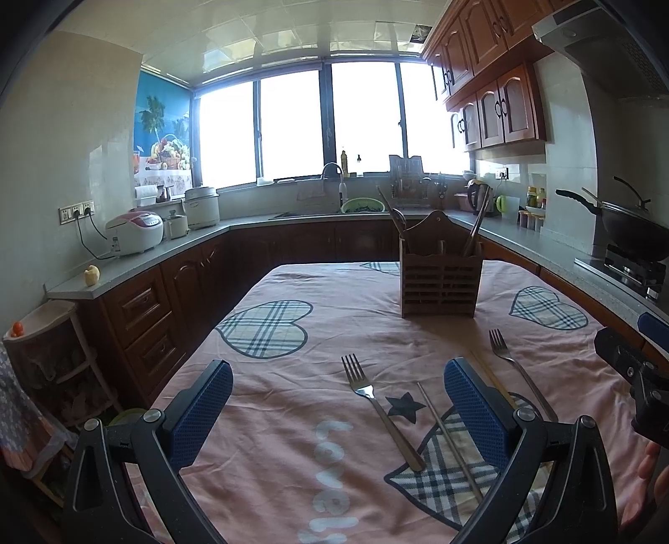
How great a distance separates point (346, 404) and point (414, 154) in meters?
2.14

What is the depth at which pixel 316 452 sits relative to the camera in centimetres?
20.5

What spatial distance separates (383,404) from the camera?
0.834ft

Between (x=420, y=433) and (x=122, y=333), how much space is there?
0.96m

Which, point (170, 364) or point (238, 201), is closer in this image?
point (170, 364)

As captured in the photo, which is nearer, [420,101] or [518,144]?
[518,144]

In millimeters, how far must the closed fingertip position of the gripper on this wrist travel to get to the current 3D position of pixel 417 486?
155

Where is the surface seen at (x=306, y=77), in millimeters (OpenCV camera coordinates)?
(-201, -1647, 1788)

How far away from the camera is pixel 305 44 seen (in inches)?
59.03

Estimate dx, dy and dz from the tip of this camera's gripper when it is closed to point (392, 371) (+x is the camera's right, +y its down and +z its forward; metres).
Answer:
(0.074, 0.080, 0.170)

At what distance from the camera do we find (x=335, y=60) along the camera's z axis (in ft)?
5.58

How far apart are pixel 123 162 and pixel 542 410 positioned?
1953mm

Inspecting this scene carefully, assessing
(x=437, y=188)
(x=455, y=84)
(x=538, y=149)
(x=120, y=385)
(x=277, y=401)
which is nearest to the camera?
(x=277, y=401)

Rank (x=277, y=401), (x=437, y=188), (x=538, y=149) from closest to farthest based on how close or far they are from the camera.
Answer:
1. (x=277, y=401)
2. (x=538, y=149)
3. (x=437, y=188)

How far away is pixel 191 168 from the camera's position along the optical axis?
6.492ft

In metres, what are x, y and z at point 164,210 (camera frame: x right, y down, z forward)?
(-1.122, -0.434, 1.517)

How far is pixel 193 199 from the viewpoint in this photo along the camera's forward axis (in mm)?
1516

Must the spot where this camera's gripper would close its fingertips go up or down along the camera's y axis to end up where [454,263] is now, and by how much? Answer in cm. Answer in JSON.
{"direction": "up", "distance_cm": 5.3}

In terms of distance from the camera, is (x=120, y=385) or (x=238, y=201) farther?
(x=238, y=201)

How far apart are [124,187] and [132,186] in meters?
0.07

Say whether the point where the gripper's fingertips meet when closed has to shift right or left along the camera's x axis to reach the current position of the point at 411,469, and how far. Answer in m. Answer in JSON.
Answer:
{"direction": "right", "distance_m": 0.069}

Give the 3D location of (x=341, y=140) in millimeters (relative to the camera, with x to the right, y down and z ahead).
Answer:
(84, -1072, 1952)

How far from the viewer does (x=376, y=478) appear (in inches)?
6.77

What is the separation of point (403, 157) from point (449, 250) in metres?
1.84

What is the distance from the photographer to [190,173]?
1976 millimetres

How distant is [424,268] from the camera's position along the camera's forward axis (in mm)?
383

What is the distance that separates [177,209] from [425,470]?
6.297 ft
